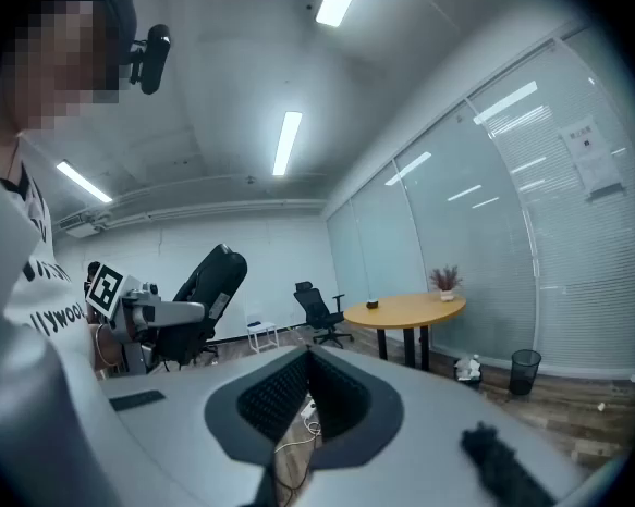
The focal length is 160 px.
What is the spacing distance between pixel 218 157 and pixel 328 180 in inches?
84.66

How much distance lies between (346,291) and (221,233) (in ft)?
9.438

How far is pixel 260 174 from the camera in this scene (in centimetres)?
293.7

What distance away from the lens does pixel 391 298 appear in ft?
5.171

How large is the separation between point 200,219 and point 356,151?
11.065 ft

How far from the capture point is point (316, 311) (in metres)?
2.513

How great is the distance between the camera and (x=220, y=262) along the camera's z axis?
21.4 centimetres

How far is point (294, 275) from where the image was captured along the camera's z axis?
3437 mm

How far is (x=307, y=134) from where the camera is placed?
216.8 cm

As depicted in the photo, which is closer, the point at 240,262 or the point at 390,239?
the point at 240,262

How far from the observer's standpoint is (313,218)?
3844 mm

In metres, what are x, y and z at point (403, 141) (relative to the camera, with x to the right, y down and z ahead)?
(1.046, -1.365, 1.682)

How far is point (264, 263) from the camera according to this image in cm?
332.6

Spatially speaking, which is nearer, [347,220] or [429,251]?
[429,251]

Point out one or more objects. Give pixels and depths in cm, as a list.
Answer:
- table (406,307): 113.6 cm

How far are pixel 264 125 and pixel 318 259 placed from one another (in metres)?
2.695

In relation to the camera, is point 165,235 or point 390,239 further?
point 165,235

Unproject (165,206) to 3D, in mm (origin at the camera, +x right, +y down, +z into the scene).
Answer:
(-3298, -1088, 2732)
